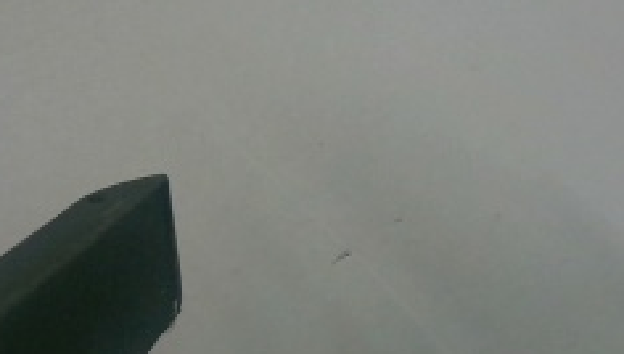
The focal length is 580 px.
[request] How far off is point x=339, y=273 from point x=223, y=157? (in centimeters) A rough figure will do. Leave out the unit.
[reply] 5
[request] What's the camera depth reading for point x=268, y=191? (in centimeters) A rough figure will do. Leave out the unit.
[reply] 17
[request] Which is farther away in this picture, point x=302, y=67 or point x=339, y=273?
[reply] point x=302, y=67
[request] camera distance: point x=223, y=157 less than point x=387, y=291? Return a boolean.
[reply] False
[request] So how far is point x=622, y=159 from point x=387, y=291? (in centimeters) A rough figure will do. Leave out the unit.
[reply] 9
